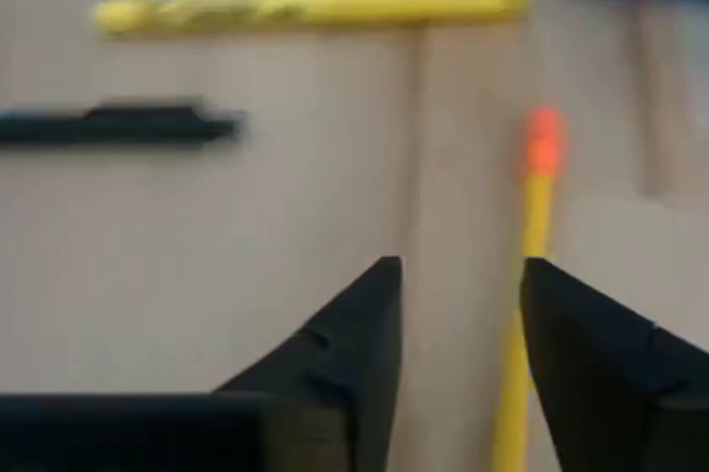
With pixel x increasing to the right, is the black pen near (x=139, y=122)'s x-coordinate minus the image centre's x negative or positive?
negative

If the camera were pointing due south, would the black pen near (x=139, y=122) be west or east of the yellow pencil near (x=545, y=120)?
east

